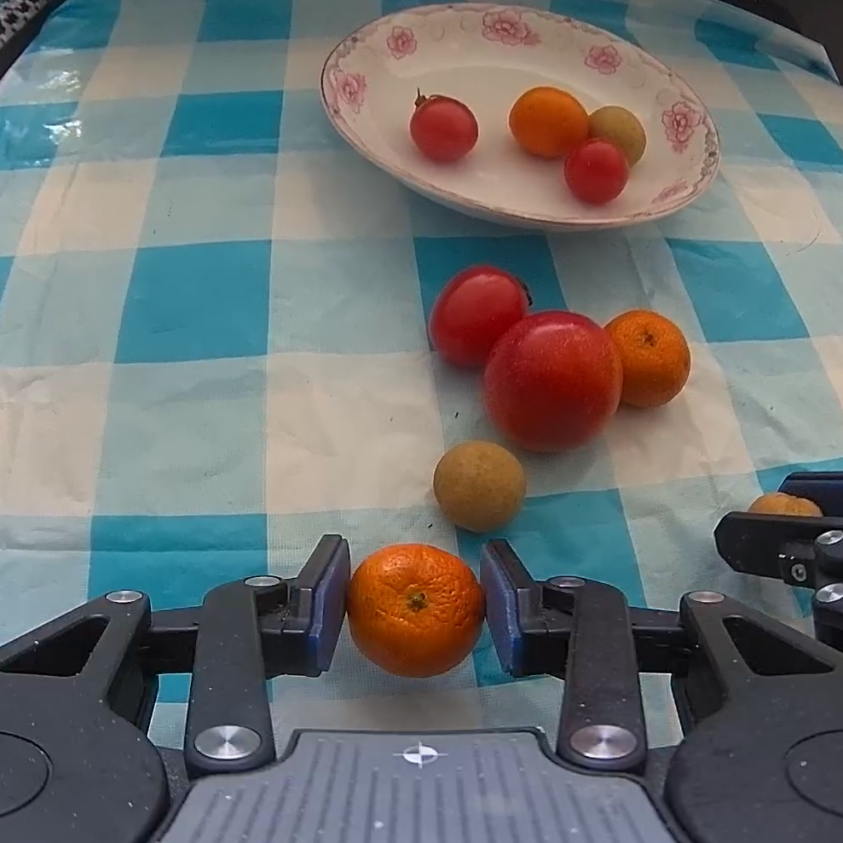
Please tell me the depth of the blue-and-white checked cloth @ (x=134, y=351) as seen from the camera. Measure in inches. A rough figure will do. Depth: 8 in.
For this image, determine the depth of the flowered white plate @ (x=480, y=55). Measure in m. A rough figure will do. Depth: 0.30 m.
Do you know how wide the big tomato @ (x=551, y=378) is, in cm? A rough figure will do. The big tomato @ (x=551, y=378): about 4 cm.
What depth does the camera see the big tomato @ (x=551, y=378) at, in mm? Somewhere near 179 mm.
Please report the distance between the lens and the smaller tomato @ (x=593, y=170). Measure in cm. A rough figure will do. It's roughly 24 cm from the lens.
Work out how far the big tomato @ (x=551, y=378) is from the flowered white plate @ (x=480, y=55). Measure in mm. About 218 mm, straight-line.
